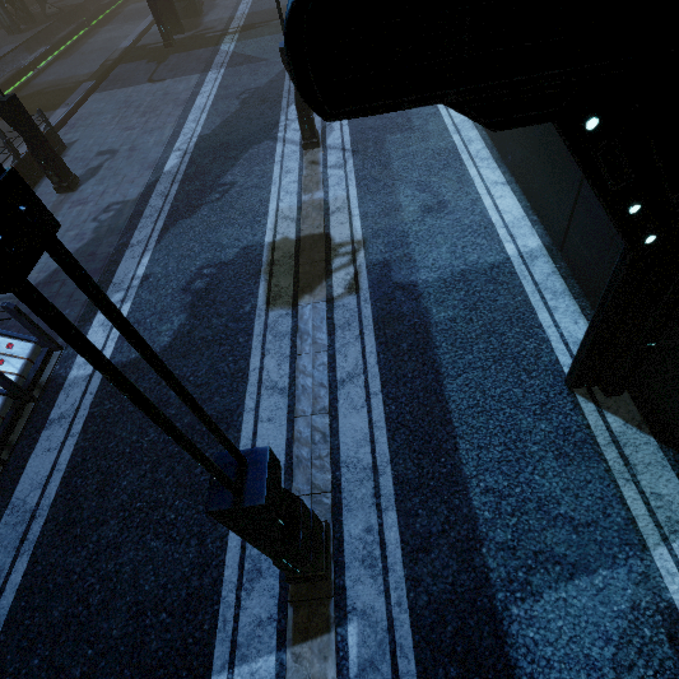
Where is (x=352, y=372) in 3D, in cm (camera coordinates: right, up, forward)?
(23, -56, 673)

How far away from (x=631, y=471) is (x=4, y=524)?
8706 millimetres

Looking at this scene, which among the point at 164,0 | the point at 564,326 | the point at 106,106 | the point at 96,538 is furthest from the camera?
the point at 164,0

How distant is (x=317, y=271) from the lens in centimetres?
856

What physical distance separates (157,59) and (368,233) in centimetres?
1953

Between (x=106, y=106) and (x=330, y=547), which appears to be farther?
(x=106, y=106)

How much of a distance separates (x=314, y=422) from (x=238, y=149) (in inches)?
404

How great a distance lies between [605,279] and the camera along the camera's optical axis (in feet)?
20.1

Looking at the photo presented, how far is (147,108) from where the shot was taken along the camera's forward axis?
1699 centimetres

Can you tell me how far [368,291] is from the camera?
794cm

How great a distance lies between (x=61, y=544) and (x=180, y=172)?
10538 millimetres

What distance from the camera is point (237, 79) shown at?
17.6 metres

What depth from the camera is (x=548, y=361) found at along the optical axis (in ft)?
20.3

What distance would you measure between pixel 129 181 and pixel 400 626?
13598mm

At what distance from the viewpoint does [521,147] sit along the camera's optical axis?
28.9 feet

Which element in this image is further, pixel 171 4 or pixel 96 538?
pixel 171 4

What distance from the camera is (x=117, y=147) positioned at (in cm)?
1489

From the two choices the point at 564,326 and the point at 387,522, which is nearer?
the point at 387,522

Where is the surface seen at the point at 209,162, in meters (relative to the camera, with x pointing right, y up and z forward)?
(-3.87, 5.32, 12.88)

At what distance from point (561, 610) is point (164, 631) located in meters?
4.52

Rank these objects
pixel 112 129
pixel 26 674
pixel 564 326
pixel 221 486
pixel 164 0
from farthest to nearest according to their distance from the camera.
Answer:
pixel 164 0
pixel 112 129
pixel 564 326
pixel 26 674
pixel 221 486

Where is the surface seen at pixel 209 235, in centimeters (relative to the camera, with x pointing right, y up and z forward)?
(-310, 250, 1023)

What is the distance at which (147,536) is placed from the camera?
18.2ft
